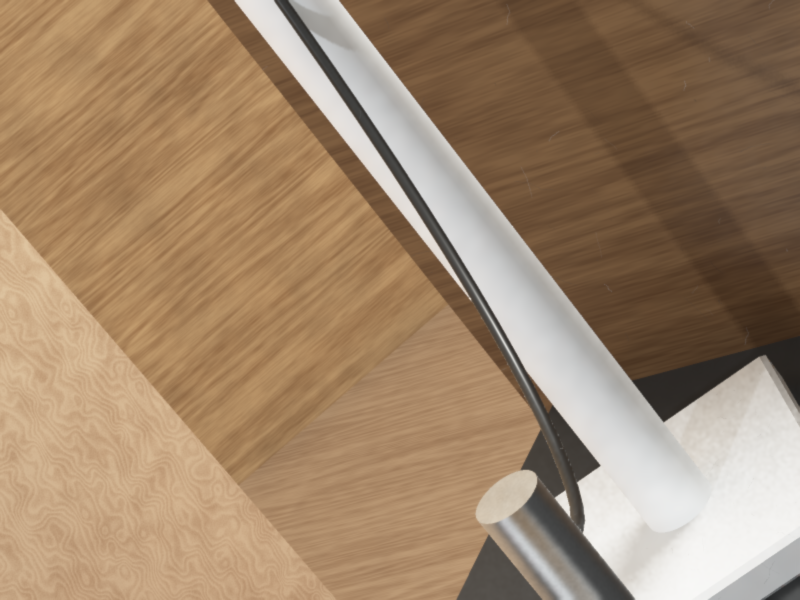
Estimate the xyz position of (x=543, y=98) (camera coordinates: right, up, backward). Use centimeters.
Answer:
(4.9, 6.9, -103.5)

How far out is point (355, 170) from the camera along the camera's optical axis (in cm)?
109.4

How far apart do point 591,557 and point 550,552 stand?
0.012m

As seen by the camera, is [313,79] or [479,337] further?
[479,337]

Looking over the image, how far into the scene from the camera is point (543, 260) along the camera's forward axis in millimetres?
1089

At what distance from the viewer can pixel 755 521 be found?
0.963 meters

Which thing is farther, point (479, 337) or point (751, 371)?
point (479, 337)

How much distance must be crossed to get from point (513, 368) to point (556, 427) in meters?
0.278

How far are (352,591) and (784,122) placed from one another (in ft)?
6.104

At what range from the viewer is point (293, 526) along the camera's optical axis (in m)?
2.996

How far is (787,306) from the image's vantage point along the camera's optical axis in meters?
1.058

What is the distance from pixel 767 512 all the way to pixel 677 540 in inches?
1.37

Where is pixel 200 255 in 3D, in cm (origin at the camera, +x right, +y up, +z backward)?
(-20.2, 4.5, -306.4)

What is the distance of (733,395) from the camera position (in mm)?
1030

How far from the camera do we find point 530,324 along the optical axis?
3.118 feet

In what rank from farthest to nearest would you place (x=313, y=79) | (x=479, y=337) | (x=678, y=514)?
1. (x=479, y=337)
2. (x=678, y=514)
3. (x=313, y=79)

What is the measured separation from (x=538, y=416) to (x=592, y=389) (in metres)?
0.136

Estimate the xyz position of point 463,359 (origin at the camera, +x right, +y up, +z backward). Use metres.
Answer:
(0.064, -0.060, -3.048)

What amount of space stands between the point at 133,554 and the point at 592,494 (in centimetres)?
26.1

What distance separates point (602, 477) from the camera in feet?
3.418

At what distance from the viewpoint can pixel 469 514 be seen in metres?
2.799

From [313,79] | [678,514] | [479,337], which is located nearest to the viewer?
[313,79]
